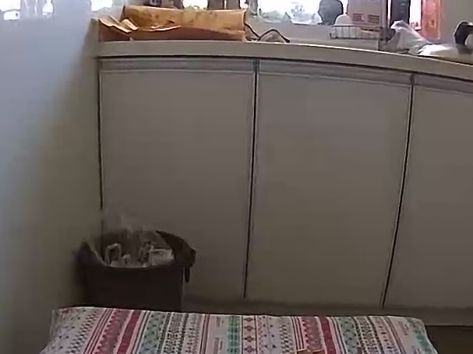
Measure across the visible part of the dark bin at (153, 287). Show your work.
Actual size: about 26.2 cm
Edges: (77, 267), (189, 272)
Apparent size = sqrt((189 - 77)^2 + (272 - 267)^2) = 112 px
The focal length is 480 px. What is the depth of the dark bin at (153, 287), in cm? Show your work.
Distance = focal length * actual size / apparent size = 480 * 26.2 / 112 = 112.3 cm
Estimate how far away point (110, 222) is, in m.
1.264
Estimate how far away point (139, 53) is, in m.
1.132
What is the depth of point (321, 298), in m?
1.297
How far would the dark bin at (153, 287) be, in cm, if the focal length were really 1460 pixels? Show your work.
Distance = focal length * actual size / apparent size = 1460 * 26.2 / 112 = 341.5 cm
